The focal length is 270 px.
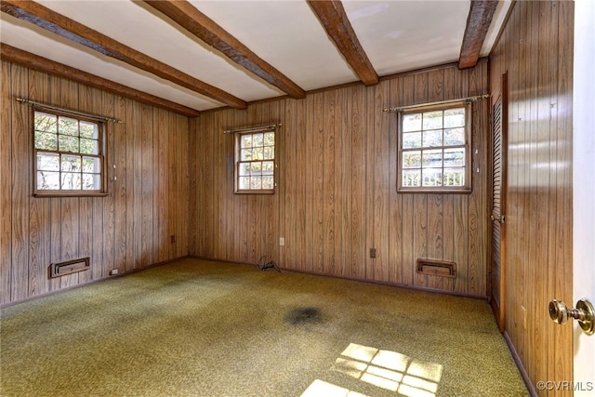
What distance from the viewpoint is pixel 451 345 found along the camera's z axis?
204 centimetres

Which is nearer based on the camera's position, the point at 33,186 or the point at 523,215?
the point at 523,215

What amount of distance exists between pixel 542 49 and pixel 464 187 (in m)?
1.83

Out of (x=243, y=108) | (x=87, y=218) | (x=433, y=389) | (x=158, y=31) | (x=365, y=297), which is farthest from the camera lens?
(x=243, y=108)

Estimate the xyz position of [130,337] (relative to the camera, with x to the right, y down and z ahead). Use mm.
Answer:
(-1346, 1117, 2191)

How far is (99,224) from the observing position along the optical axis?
370 cm

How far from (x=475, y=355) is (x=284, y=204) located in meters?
2.86

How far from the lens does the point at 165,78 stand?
10.6 ft

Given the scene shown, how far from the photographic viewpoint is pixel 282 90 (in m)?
3.68

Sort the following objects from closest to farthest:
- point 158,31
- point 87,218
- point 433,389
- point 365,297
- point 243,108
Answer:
1. point 433,389
2. point 158,31
3. point 365,297
4. point 87,218
5. point 243,108

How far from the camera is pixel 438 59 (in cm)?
301

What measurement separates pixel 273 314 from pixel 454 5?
3044mm

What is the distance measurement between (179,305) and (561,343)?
2.92 metres

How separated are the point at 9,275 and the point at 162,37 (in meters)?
2.93

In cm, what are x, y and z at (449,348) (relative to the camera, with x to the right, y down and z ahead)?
(112, 111, 201)

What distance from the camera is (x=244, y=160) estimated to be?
455 centimetres

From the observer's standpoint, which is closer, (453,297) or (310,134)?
(453,297)

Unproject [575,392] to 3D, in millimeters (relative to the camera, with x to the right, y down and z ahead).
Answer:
(792, 553, 773)

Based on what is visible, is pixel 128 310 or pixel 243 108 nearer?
pixel 128 310

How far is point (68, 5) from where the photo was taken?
2092 mm

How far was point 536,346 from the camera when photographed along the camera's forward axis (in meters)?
1.49

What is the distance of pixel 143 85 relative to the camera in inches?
146

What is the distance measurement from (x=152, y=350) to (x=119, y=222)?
2.56 meters
